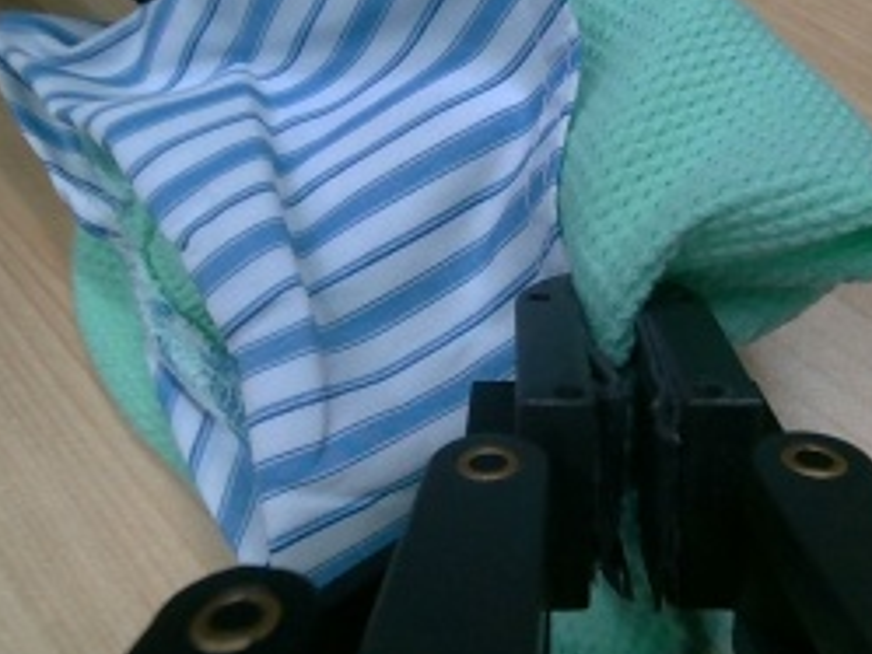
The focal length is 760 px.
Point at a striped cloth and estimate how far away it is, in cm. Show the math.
Position in the image: (309, 120)
Opposite edges: (141, 307), (570, 116)
Size in pixels = sqrt((570 - 141)**2 + (307 - 116)**2) = 470 px
Real size ~ 7.0 cm
Distance from the camera = focal length * real size / size in pixels = 760 * 7.0 / 470 = 11.3 cm
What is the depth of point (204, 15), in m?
0.117
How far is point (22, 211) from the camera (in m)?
0.158
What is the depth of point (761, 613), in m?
0.070
